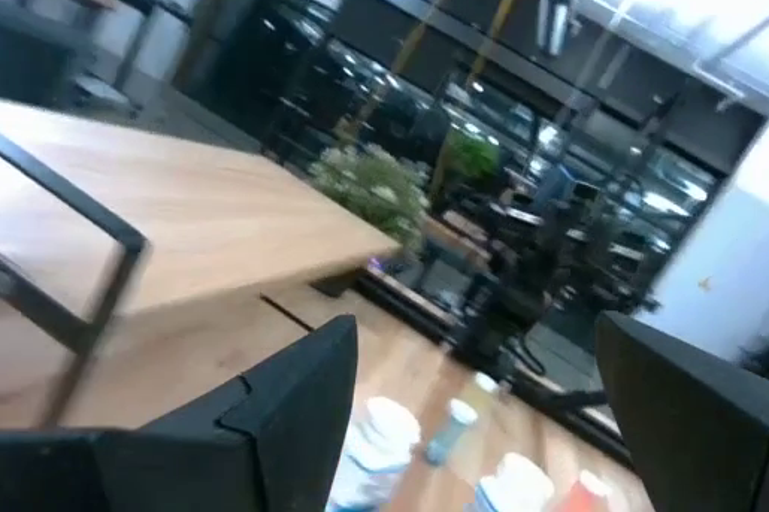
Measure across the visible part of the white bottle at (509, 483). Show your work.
Real size ~ 5.5 cm
Edge pixels: (478, 483), (551, 483)
Size in pixels = 551 - 478 = 73 px
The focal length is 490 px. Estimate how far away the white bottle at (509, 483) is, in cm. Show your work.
Depth = focal length * real size / size in pixels = 490 * 5.5 / 73 = 36.9 cm
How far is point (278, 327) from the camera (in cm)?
54.0
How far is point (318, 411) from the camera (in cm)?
8.0
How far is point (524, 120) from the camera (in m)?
4.322
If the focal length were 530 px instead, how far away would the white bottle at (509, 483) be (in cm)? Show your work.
Depth = focal length * real size / size in pixels = 530 * 5.5 / 73 = 39.9 cm
